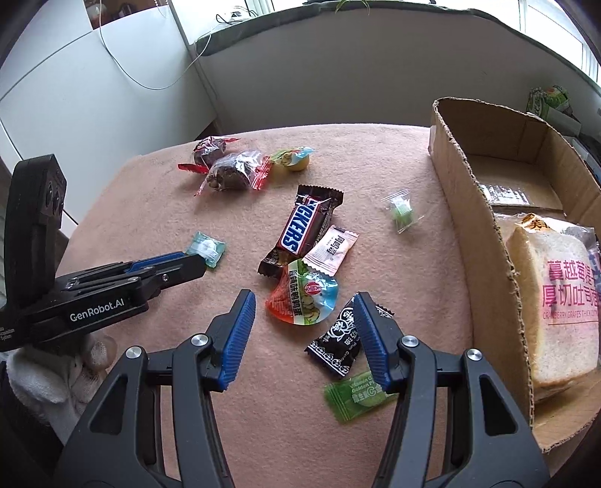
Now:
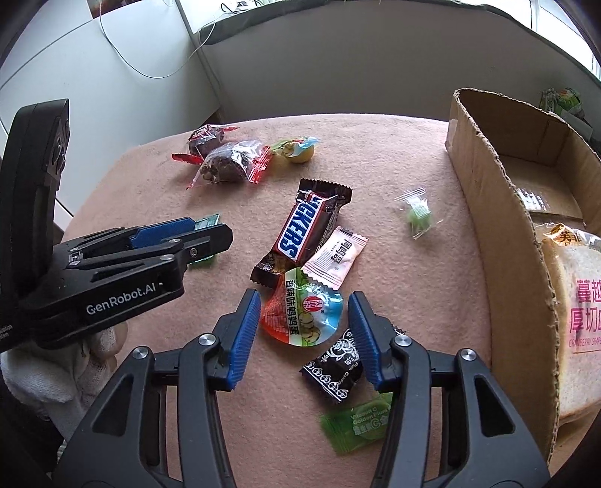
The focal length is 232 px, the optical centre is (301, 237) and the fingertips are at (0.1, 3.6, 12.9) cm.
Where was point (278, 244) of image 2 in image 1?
[281, 240]
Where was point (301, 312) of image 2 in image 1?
[303, 296]
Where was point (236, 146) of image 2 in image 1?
[239, 157]
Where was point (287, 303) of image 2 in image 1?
[291, 289]
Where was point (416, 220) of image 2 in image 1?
[399, 218]
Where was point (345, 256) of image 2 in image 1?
[339, 249]
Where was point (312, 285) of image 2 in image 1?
[311, 273]
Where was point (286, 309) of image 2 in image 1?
[290, 294]
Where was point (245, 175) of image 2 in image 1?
[248, 182]
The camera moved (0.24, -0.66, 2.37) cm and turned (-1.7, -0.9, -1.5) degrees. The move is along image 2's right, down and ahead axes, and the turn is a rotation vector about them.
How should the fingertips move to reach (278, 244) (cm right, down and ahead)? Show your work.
Match in image 1: (281, 240)
Lens distortion: small
Without the rotation = (281, 240) rotated by (1.7, 0.9, 1.5) degrees = (285, 233)
Shift in y = 233 - 244 = -11 px
Pixels from centre = 233 - 237 = -4 px
Depth = (focal length × move down - pixels from centre × move ahead) / shift = (232 × (-0.66) - (-4) × 2.37) / (-11) = (-153.12 - (-9.48)) / (-11) = -143.64 / (-11) = 13.1 cm
Right of the camera = (x - centre x) × depth / focal length = (278 - 301) × 13.1 / 232 = -1.3 cm
Down from the camera = (y - centre y) × depth / focal length = (244 - 237) × 13.1 / 232 = 0.4 cm
Offset = (right, down, depth) - fingertips = (-1.3, 0.4, 13.1) - (0.1, 3.6, 12.9) = (-1.4, -3.2, 0.2) cm
Between the fingers? no
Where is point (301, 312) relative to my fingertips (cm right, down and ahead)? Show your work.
Match in image 1: (303, 296)
Lens distortion: too large to triangulate
Depth ≈ 11.0 cm
Right of the camera = (x - centre x) × depth / focal length = (301 - 301) × 11.0 / 232 = 0.0 cm
Down from the camera = (y - centre y) × depth / focal length = (312 - 237) × 11.0 / 232 = 3.6 cm
Offset = (right, down, depth) - fingertips = (0.0, 3.6, 11.0) - (0.1, 3.6, 12.9) = (-0.1, 0.0, -1.9) cm
Between the fingers? yes
